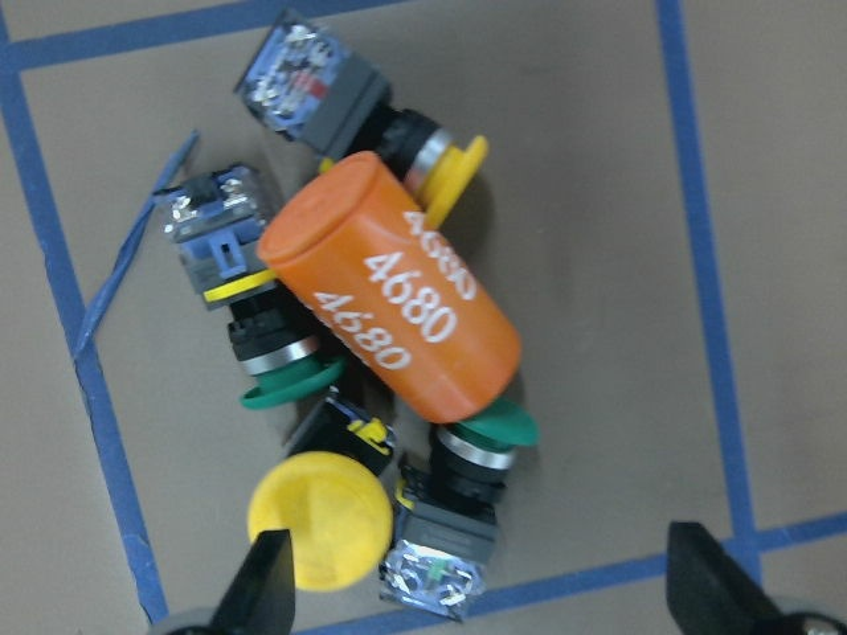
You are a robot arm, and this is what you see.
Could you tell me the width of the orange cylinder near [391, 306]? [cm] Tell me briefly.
Roughly 4.3 cm.
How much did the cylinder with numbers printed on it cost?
Can't tell from the photo.
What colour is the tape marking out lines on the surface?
Blue.
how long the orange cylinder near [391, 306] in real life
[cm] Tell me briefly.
Looks like 8.9 cm.
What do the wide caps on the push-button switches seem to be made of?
They seem to be made of plastic.
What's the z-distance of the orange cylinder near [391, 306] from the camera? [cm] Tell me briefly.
It's 17.2 cm away.
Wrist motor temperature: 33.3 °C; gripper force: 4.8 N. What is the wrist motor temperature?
33.3 °C.
